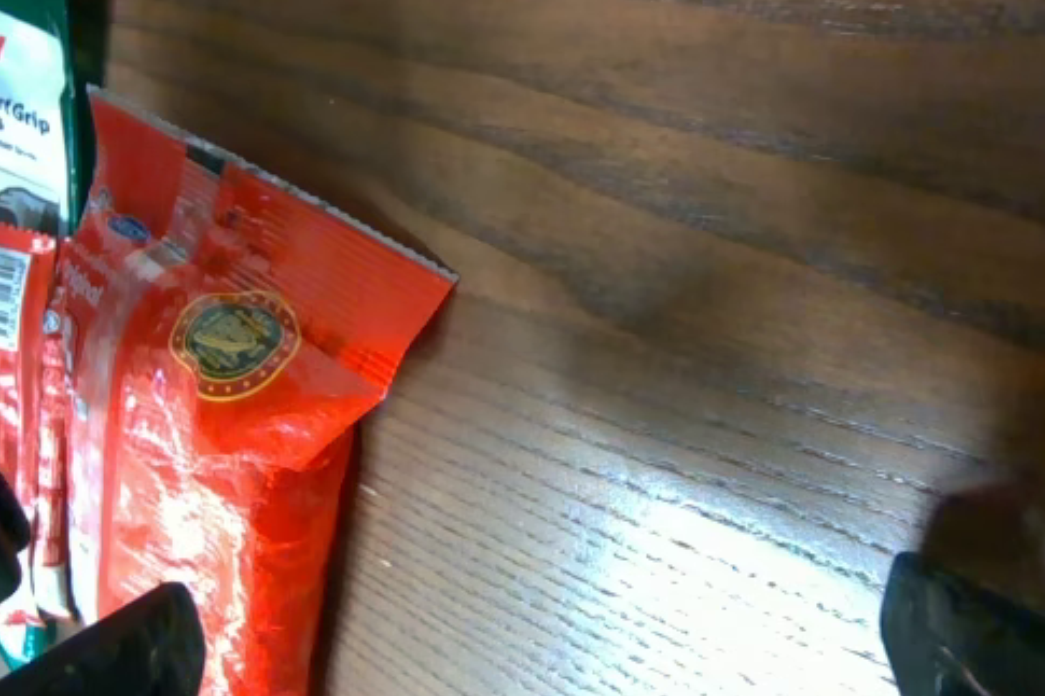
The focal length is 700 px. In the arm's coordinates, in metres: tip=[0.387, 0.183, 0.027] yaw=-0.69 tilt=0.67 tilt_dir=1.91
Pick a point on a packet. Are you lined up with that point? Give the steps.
Packet: pixel (244, 311)
Going straight down, the gripper lands at: (643, 549)
Gap right in the picture ≈ -0.084 m
Gap up in the picture ≈ 0.042 m
Picture right, in the arm's axes = (cos(yaw), sin(yaw)) = (cos(-0.69), sin(-0.69)) = (0.771, -0.637)
Picture up, in the arm's axes = (-sin(yaw), cos(yaw)) = (0.637, 0.771)
Move = gap right × picture right + gap up × picture up = -0.084 × (0.771, -0.637) + 0.042 × (0.637, 0.771) = (-0.038, 0.086) m
New position = tip + move = (0.387, 0.183) + (-0.038, 0.086) = (0.349, 0.269) m
Length of the move = √((-0.038)² + 0.086²) = 0.094 m
Lined up (within 0.02 m)? 0.094 ≥ 0.02, so no
